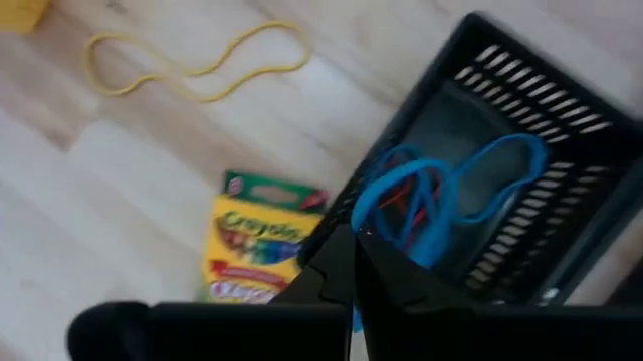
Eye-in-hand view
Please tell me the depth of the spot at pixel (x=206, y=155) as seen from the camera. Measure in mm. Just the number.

221

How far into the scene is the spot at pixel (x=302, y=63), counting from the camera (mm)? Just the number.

216

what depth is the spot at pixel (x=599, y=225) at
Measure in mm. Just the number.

160

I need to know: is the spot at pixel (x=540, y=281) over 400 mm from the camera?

no

